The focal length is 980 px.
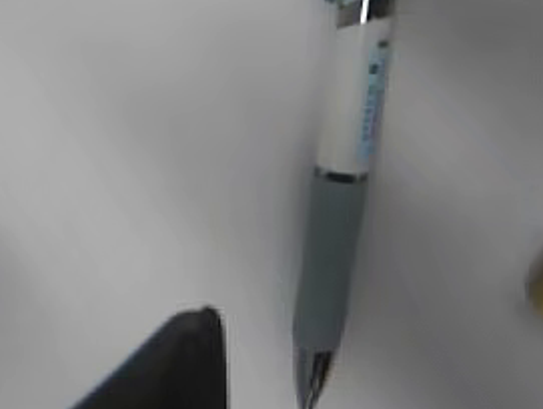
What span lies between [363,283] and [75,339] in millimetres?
64

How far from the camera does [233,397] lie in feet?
0.751

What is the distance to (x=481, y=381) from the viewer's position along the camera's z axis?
0.739ft

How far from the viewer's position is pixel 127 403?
0.322 ft

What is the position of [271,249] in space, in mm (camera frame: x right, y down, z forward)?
(0, 10, 218)

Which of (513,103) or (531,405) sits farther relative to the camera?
(531,405)

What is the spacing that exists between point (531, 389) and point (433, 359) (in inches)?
0.95

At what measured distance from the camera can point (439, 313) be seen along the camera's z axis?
22.1cm

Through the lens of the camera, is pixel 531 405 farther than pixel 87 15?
Yes

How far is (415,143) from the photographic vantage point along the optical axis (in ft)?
0.688

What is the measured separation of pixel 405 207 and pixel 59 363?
0.272 ft

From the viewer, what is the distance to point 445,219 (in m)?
0.214

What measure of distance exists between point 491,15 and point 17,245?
0.367 feet

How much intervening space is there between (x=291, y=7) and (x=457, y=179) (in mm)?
52

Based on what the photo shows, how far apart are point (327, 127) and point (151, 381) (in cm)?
10.9

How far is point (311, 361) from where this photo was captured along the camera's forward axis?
0.717 feet

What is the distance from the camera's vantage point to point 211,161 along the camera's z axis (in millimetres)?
213

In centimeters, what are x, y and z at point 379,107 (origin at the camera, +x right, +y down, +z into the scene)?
(2.2, -2.0, 20.3)

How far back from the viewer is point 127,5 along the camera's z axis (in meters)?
0.205

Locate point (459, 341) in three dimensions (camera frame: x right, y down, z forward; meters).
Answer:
(0.042, 0.031, 0.222)
